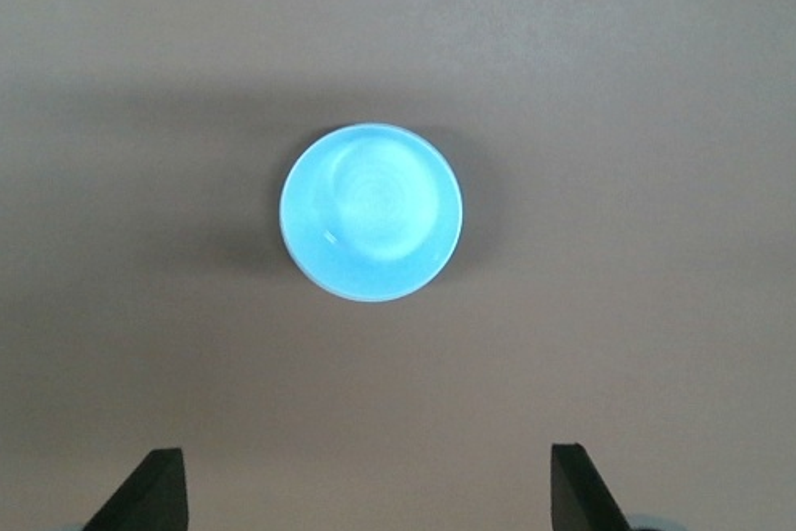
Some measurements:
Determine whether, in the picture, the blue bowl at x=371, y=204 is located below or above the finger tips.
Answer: above
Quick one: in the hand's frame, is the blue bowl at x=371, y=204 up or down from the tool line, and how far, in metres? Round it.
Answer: up by 0.05 m
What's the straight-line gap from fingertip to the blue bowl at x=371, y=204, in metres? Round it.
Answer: approx. 0.30 m
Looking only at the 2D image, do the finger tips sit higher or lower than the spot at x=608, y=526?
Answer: higher
